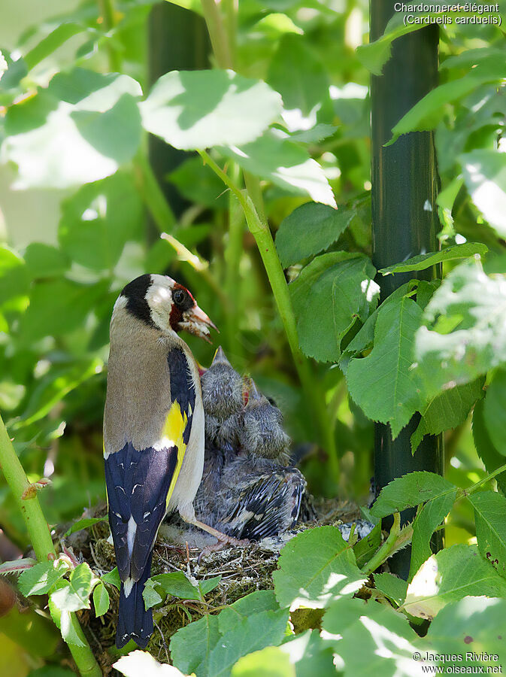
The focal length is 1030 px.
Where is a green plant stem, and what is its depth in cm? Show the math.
Location: (284, 311)
Edge pixels: (203, 150), (338, 475)
Apparent size = √((338 − 203)² + (475 − 150)²) = 352 px
Physical size ≈ 11.2 cm
Distance from the camera = focal length × physical size / apparent size = 1030 × 11.2 / 352 = 32.8 cm
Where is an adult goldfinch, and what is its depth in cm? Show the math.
Location: (152, 431)
Edge pixels: (137, 642), (161, 277)
Apparent size = √((161 − 137)² + (642 − 277)²) = 366 px
Physical size ≈ 13.5 cm
Distance from the camera = focal length × physical size / apparent size = 1030 × 13.5 / 366 = 38.0 cm
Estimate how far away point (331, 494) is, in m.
0.411
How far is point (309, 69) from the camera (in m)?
0.389
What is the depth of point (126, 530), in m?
0.340
